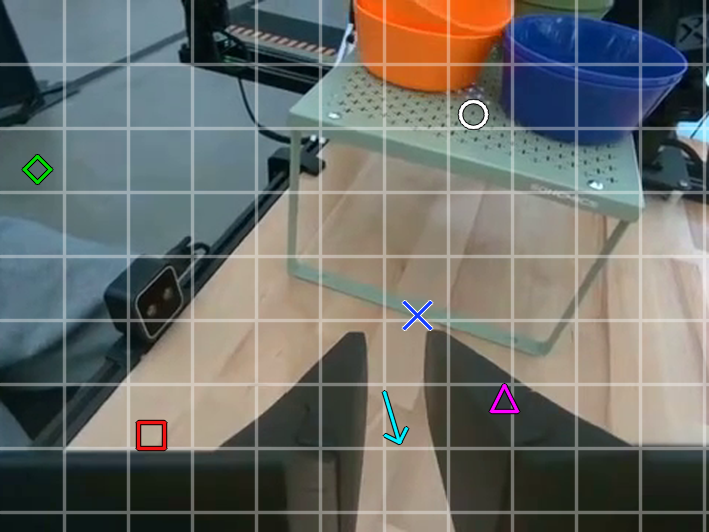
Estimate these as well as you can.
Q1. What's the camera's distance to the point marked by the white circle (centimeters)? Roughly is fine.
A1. 35

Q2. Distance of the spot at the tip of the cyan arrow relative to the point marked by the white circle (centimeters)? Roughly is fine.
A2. 24

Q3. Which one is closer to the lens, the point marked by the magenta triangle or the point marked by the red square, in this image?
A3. point marked by the magenta triangle

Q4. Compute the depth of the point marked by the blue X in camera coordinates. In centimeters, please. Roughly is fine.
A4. 41

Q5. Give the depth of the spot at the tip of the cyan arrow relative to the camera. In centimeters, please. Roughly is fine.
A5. 33

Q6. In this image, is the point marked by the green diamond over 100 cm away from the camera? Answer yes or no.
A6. yes

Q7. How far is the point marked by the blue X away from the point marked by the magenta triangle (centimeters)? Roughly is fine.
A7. 34

